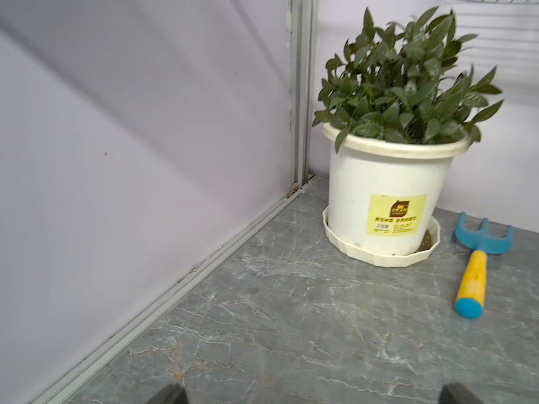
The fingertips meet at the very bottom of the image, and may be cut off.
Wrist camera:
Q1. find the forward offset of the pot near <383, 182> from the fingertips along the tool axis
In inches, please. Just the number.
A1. 9.0

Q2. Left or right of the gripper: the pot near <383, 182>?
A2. right

